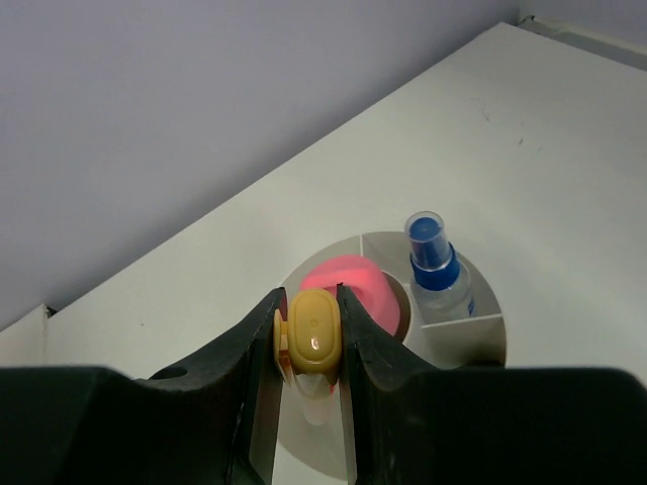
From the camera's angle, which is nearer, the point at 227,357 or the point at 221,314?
the point at 227,357

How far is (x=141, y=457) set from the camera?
0.139 feet

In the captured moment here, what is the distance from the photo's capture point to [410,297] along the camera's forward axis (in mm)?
198

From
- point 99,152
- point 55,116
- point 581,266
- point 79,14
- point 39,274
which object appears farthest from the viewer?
point 39,274

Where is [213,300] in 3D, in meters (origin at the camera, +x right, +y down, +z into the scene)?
(-0.114, 0.056, 0.408)

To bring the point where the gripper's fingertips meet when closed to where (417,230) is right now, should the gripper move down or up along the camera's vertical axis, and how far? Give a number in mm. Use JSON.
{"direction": "up", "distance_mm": 26}

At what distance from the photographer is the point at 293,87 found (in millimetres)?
470

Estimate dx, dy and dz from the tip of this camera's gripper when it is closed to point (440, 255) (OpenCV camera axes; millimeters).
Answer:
(57, -15, 30)

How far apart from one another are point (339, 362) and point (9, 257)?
1.651ft

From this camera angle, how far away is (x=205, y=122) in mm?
452

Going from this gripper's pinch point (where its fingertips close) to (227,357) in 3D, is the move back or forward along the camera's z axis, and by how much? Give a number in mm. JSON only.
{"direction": "back", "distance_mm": 65}

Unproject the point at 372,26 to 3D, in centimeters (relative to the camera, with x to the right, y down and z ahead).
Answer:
(5.5, -25.7, 46.6)

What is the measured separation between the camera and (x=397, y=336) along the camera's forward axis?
7.57 inches

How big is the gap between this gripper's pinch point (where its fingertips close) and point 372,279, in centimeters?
3.2

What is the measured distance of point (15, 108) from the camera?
1.202ft

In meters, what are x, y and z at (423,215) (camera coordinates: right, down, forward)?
(0.043, -0.013, 0.178)

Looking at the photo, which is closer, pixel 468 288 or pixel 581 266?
pixel 468 288

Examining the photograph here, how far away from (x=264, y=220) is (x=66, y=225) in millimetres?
230

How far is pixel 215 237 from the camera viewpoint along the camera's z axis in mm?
464

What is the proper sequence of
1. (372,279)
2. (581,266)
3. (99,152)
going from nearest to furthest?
(372,279), (581,266), (99,152)

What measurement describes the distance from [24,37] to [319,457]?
406mm

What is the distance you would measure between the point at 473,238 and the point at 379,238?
122mm

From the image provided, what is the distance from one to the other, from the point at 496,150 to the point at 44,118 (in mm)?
438

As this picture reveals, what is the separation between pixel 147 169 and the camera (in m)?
0.455

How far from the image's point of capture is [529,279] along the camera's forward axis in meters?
0.301

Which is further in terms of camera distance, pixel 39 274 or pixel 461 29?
pixel 461 29

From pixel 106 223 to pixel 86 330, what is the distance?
0.414ft
